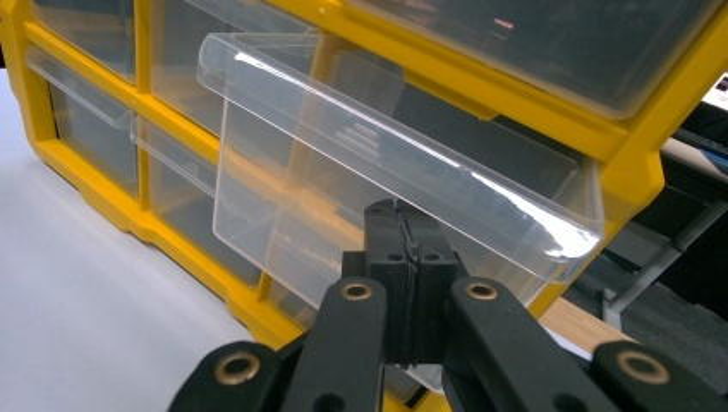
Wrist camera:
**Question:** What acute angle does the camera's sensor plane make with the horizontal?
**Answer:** 59°

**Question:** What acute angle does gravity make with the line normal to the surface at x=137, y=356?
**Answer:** 0°

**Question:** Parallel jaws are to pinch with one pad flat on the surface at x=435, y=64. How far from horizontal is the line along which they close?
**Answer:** 5°

